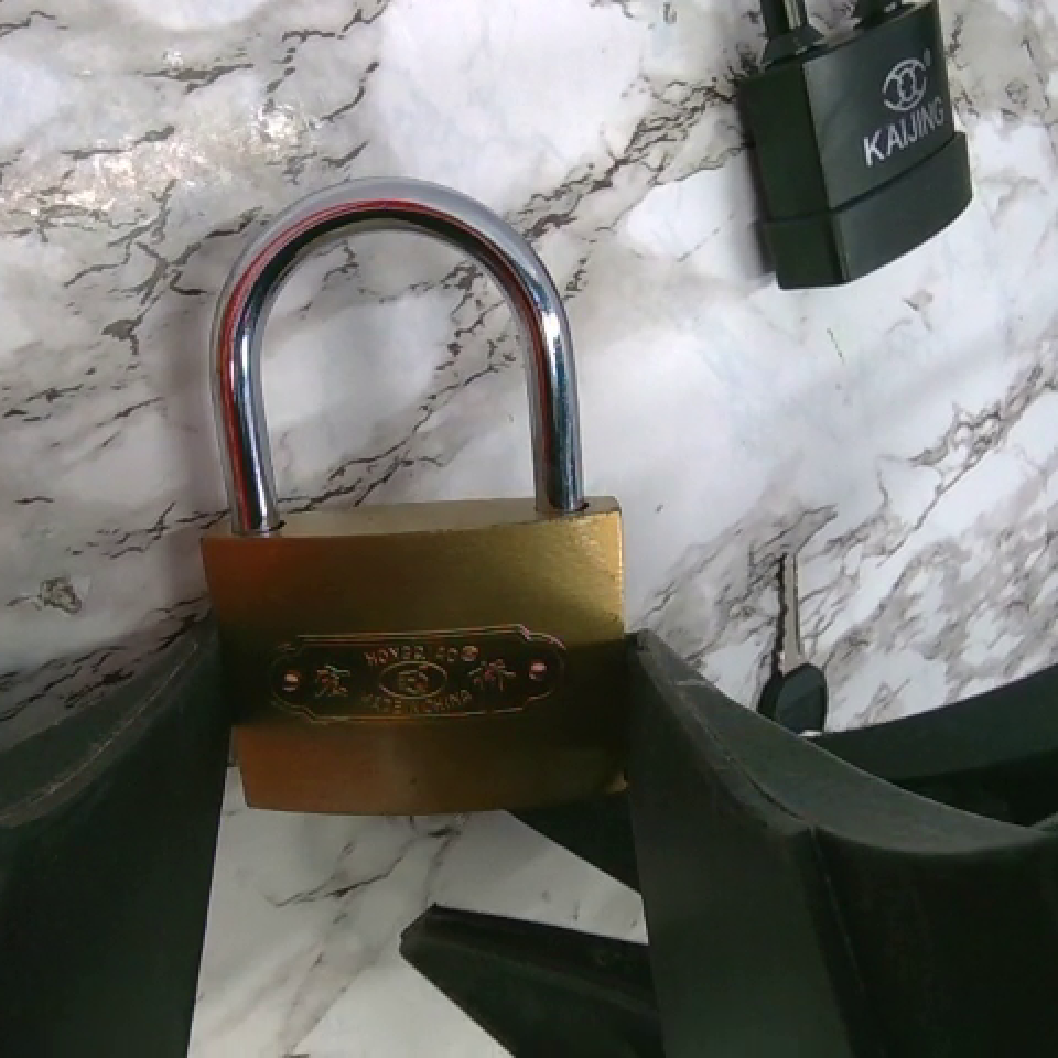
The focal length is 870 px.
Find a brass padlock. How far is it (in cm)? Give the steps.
Pixel: (426, 651)
Endpoints: (413, 181), (413, 812)
Size in pixels = 812 - 181 = 631 px
Physical size ~ 9.9 cm
Distance from the camera = focal length * physical size / size in pixels = 870 * 9.9 / 631 = 13.6 cm
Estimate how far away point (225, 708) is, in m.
0.13
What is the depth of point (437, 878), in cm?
19.6
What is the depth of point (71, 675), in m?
0.14
